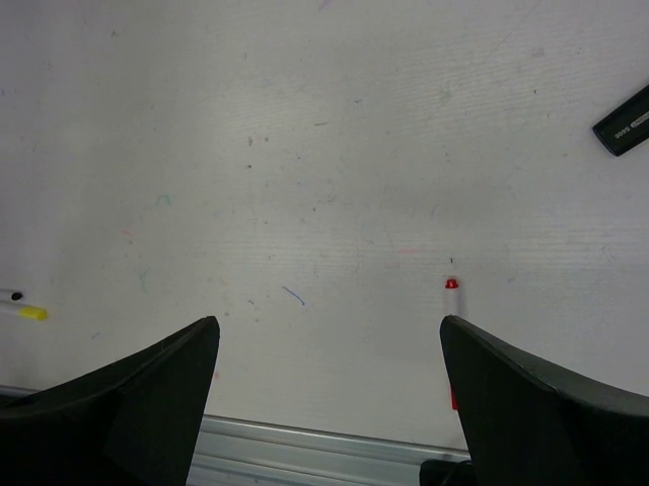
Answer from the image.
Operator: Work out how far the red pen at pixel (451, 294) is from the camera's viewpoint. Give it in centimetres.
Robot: 30.1
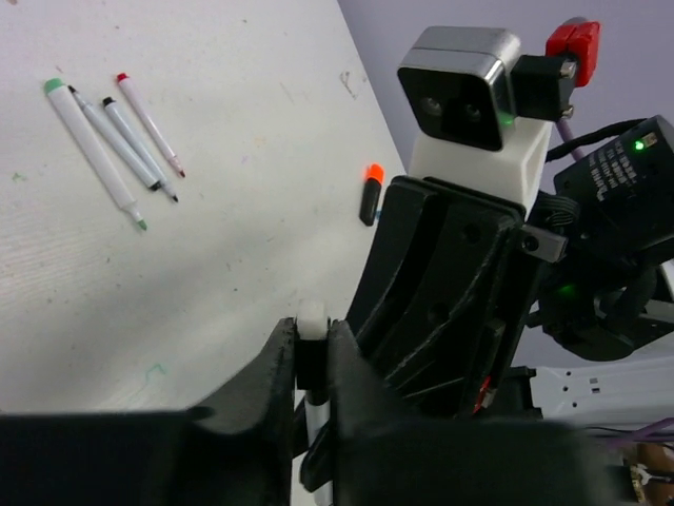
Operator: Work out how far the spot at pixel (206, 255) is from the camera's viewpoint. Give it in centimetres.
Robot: 34.0
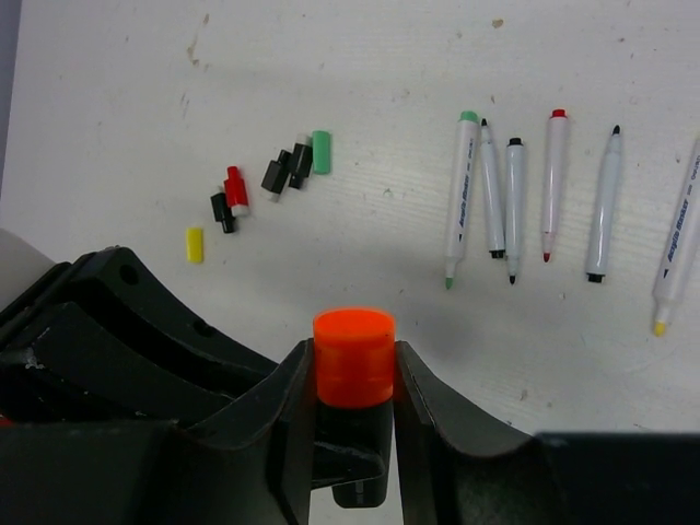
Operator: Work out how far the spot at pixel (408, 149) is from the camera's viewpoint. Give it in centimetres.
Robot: 29.3
